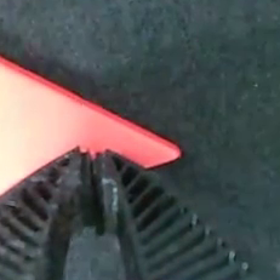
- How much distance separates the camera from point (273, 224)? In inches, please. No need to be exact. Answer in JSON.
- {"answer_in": 5}
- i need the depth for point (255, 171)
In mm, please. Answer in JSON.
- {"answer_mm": 134}
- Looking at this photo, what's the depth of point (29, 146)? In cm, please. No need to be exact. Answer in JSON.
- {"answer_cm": 13}
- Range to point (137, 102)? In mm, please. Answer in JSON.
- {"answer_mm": 130}
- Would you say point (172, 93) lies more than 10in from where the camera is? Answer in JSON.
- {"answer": false}
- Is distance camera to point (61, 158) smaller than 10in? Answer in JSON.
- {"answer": true}
